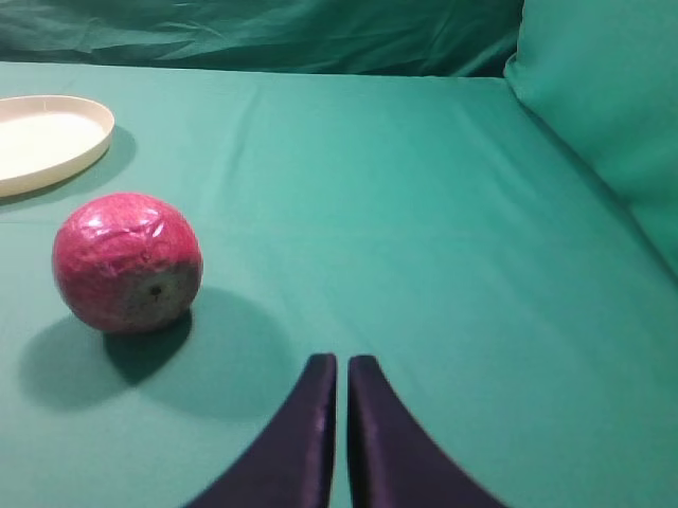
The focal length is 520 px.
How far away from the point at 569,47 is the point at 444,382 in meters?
0.379

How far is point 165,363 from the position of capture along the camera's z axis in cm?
30.4

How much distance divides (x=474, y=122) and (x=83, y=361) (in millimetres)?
469

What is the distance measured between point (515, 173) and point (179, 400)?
1.207ft

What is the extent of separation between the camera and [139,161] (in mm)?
505

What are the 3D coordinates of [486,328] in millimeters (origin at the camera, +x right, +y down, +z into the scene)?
(94, 53, 331)

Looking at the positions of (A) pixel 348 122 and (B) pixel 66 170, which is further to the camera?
(A) pixel 348 122

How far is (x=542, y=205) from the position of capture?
1.483 feet

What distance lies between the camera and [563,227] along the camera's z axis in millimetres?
427

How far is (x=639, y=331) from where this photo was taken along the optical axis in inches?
13.05

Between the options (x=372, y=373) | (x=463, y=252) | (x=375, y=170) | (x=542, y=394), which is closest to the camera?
(x=372, y=373)

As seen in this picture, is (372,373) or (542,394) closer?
(372,373)

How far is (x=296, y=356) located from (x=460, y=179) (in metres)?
0.261

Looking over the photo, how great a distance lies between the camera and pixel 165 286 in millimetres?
272

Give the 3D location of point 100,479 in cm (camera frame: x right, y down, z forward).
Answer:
(-11.1, 11.0, 24.7)

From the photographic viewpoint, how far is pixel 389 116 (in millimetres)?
609

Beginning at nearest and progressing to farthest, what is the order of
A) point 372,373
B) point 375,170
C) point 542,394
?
point 372,373 → point 542,394 → point 375,170

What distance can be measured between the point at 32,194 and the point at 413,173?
0.335m

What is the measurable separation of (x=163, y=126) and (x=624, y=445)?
50.8 cm

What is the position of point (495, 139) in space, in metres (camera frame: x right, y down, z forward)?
(0.168, -0.114, 0.561)

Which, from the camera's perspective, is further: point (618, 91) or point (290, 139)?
point (290, 139)

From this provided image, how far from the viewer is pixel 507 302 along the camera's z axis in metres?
0.351

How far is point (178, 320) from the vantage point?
1.087 feet
